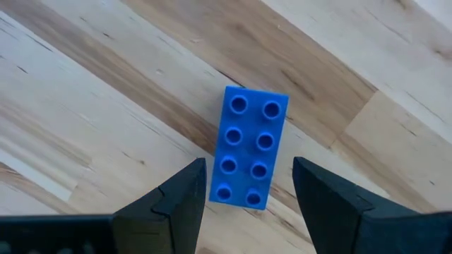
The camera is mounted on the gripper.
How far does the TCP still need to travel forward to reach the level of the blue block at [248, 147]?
around 1 centimetre
